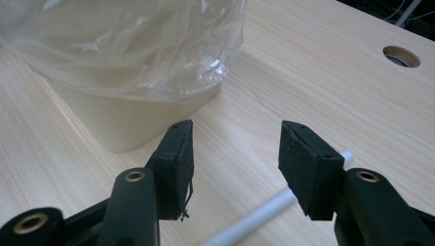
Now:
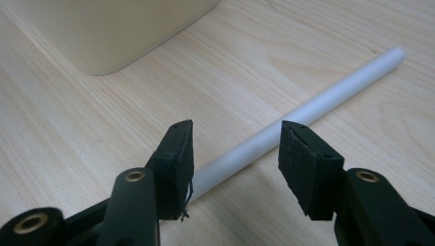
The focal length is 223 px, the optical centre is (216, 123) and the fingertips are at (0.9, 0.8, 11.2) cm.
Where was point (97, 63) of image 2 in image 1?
[117, 141]
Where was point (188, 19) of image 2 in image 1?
[193, 109]
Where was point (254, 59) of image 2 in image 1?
[243, 148]
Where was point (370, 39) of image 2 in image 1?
[331, 137]
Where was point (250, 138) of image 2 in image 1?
[239, 219]
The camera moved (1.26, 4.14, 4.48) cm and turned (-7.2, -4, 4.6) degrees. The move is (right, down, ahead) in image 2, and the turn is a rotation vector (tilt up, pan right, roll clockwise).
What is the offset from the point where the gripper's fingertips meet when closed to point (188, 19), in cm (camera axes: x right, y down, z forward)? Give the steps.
Same point in image 1: (193, 109)
Lens distortion: small
Corrected for the turn = (193, 109) rotated by (7.2, 4, -4.6) degrees = (206, 82)
Shift in y = 82 - 19 = 63 px
Pixels from centre = 82 - 123 = -41 px
Depth = (focal length * move down - pixels from centre * move ahead) / shift = (223 * 4.14 - (-41) * 4.48) / 63 = (923.22 - (-183.68)) / 63 = 1106.9 / 63 = 17.6 cm
Right of the camera = (x - centre x) * depth / focal length = (188 - 216) * 17.6 / 223 = -2.2 cm
Down from the camera = (y - centre y) * depth / focal length = (19 - 123) * 17.6 / 223 = -8.2 cm
From the fingertips = (right, down, depth) - fingertips = (-2.2, -8.2, 17.6) - (0.9, 0.8, 11.2) = (-3.1, -9.0, 6.4) cm
Between the fingers? no
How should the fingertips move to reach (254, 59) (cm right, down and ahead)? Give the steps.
Same point in image 1: (243, 148)
Lens distortion: small
Corrected for the turn = (243, 148) rotated by (7.2, 4, -4.6) degrees = (260, 117)
Shift in y = 117 - 59 = 58 px
Pixels from centre = 117 - 123 = -6 px
Depth = (focal length * move down - pixels from centre * move ahead) / shift = (223 * 4.14 - (-6) * 4.48) / 58 = (923.22 - (-26.88)) / 58 = 950.1 / 58 = 16.4 cm
Right of the camera = (x - centre x) * depth / focal length = (254 - 216) * 16.4 / 223 = 2.8 cm
Down from the camera = (y - centre y) * depth / focal length = (59 - 123) * 16.4 / 223 = -4.7 cm
From the fingertips = (right, down, depth) - fingertips = (2.8, -4.7, 16.4) - (0.9, 0.8, 11.2) = (1.9, -5.5, 5.2) cm
Between the fingers? no
